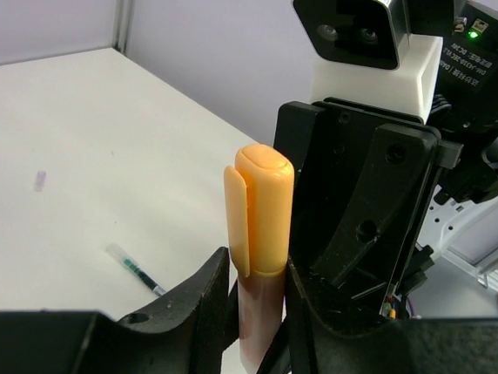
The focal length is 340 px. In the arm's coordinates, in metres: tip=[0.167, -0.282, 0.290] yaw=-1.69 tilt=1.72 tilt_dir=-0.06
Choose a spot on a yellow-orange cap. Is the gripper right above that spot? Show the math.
Yellow-orange cap: pixel (259, 185)
Spot straight below the gripper: below the picture
Gap right in the picture ≈ -0.016 m
Gap up in the picture ≈ -0.019 m (measured parallel to the ground, though from here the point appears above the landing spot)
Picture right, in the arm's axes = (cos(yaw), sin(yaw)) = (cos(-1.69), sin(-1.69)) = (-0.119, -0.993)
Picture up, in the arm's axes = (-sin(yaw), cos(yaw)) = (0.993, -0.119)
Move = gap right × picture right + gap up × picture up = -0.016 × (-0.119, -0.993) + (-0.019) × (0.993, -0.119) = (-0.017, 0.018) m
Target = tip + move = (0.167, -0.282) + (-0.017, 0.018) = (0.150, -0.264) m
Distance to move = √((-0.017)² + 0.018²) = 0.025 m
Lined up (within 0.02 m)? 0.025 ≥ 0.02, so no
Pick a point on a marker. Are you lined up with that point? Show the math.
Marker: pixel (114, 250)
Spot straight below the gripper: below the picture
Gap right in the picture ≈ -0.096 m
Gap up in the picture ≈ 0.199 m
Picture right, in the arm's axes = (cos(yaw), sin(yaw)) = (cos(-1.69), sin(-1.69)) = (-0.119, -0.993)
Picture up, in the arm's axes = (-sin(yaw), cos(yaw)) = (0.993, -0.119)
Move = gap right × picture right + gap up × picture up = -0.096 × (-0.119, -0.993) + 0.199 × (0.993, -0.119) = (0.209, 0.072) m
Target = tip + move = (0.167, -0.282) + (0.209, 0.072) = (0.376, -0.210) m
Distance to move = √(0.209² + 0.072²) = 0.221 m
Lined up (within 0.02 m)? 0.221 ≥ 0.02, so no
